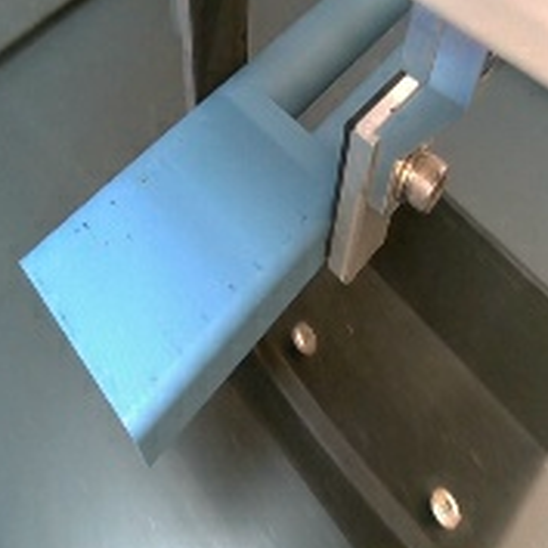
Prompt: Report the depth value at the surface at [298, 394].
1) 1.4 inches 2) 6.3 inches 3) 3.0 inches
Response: 2

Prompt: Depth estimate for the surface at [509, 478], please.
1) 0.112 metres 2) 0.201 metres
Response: 2

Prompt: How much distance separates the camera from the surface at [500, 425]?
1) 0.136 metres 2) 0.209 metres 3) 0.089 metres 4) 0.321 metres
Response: 2

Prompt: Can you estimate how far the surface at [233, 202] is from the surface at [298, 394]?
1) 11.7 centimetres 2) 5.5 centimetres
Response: 2

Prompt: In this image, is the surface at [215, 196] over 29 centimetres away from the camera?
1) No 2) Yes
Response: 1

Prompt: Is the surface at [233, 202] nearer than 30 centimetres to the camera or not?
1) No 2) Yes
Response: 2

